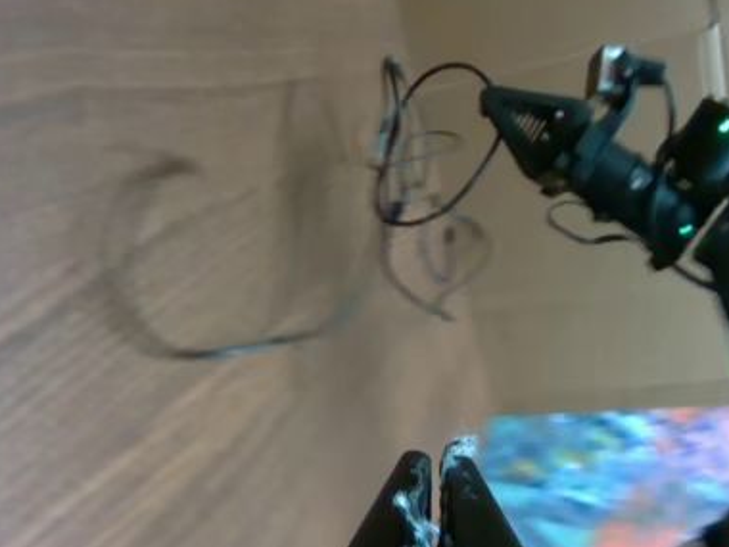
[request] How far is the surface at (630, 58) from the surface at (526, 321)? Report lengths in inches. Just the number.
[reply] 25.2
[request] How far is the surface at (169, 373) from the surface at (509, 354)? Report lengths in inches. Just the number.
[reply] 29.8
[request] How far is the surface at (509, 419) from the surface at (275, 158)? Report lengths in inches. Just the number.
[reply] 30.2
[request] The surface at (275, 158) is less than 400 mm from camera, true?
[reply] No.
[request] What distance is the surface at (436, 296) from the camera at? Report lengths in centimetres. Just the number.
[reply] 94.8
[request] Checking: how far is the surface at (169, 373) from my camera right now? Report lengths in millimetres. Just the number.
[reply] 457
